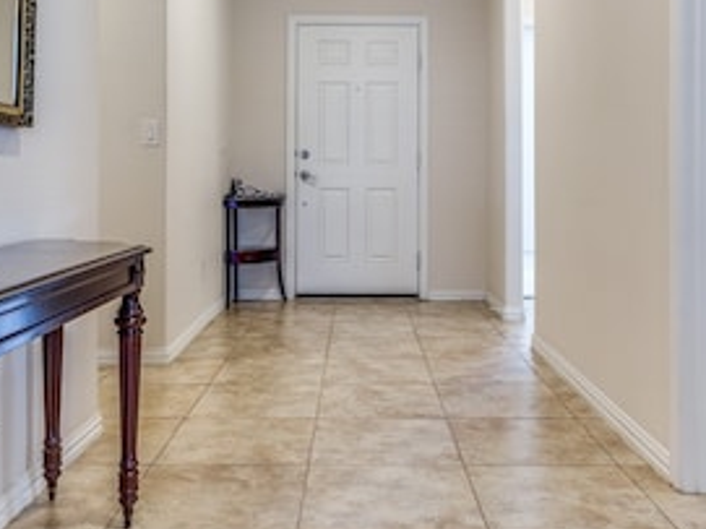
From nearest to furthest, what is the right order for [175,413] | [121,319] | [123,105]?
[121,319], [175,413], [123,105]

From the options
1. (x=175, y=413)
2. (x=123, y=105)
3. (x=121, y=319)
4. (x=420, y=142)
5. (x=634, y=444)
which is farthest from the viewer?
(x=420, y=142)

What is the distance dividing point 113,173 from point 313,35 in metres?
2.25

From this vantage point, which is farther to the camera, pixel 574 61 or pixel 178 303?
pixel 178 303

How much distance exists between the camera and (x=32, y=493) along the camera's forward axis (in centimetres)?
222

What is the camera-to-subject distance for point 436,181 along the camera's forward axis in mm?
5420

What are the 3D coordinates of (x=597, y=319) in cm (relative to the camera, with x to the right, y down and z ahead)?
(92, 20, 286)

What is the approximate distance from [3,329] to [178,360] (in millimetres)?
2478

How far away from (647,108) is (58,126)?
1.76 metres

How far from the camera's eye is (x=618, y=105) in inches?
100

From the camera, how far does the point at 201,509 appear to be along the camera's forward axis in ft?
6.99

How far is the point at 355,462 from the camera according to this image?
245 cm

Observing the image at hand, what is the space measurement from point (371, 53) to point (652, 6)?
331 centimetres

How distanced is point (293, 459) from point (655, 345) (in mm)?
1159

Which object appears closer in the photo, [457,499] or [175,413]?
[457,499]

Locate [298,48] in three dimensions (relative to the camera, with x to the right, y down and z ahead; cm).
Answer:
(-38, -153, 533)

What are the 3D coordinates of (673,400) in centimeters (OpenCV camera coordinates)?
(90, 37, 216)

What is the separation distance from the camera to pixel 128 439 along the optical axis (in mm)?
2006

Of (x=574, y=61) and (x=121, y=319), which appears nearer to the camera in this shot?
(x=121, y=319)

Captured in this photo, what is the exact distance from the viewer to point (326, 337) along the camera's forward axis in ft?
14.0

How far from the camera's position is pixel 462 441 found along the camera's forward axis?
262cm

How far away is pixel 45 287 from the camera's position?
1.44 metres

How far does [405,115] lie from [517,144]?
1034mm
